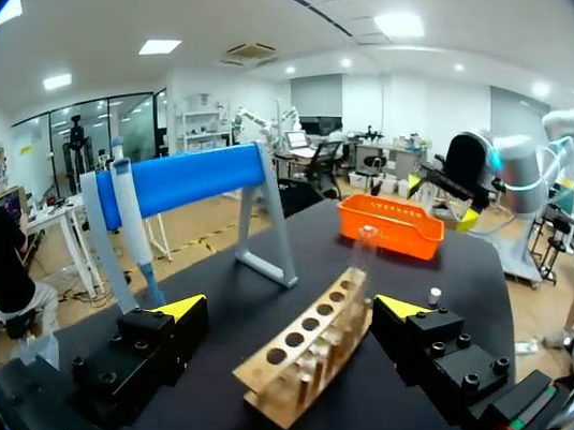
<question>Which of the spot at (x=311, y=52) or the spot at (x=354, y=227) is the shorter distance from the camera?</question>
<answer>the spot at (x=354, y=227)</answer>
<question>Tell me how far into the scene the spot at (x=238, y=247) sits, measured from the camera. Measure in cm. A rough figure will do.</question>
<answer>51 centimetres</answer>
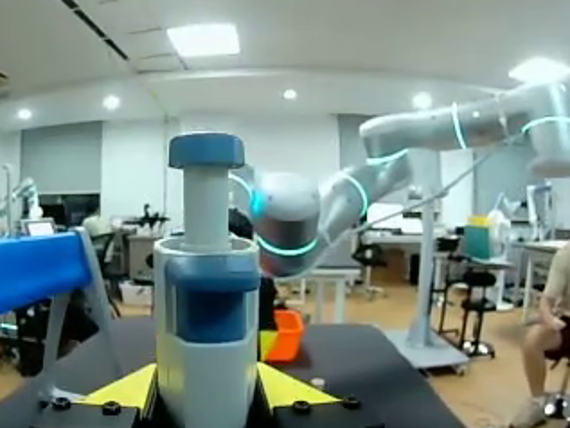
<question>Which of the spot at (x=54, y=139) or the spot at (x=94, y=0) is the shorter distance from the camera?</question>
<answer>the spot at (x=94, y=0)</answer>
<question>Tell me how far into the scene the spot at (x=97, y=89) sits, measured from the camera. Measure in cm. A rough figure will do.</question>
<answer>391 centimetres</answer>
